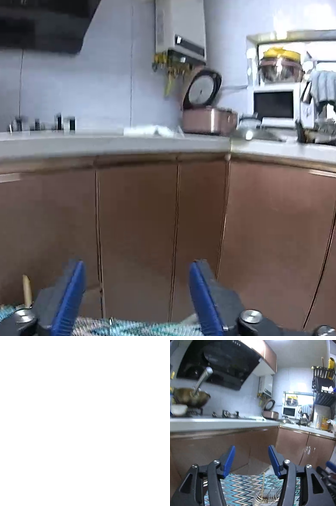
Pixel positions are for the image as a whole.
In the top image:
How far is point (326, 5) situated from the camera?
114.0cm

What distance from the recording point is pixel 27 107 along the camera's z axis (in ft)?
3.17

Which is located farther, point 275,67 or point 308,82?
point 275,67

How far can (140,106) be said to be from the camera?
4.653 ft

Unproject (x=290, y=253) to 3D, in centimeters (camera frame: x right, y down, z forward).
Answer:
(45.7, 29.7, 86.9)

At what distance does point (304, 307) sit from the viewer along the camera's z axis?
81.2 centimetres

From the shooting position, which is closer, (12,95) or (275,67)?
(12,95)

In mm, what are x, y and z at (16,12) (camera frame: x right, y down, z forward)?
(-521, -594, 736)

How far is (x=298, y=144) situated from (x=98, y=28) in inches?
41.45

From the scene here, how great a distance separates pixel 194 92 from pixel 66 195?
1.18m

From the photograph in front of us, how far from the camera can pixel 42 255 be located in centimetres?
50.6

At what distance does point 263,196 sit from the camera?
0.94 meters

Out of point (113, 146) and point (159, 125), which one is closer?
point (113, 146)

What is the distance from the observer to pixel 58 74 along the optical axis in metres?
1.05

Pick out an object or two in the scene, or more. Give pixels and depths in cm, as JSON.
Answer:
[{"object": "white counter", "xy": [45, 144], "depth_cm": 49.1}]

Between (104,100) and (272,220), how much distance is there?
0.93 meters

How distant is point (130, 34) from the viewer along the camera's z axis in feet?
4.36

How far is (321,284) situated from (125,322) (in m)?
0.74
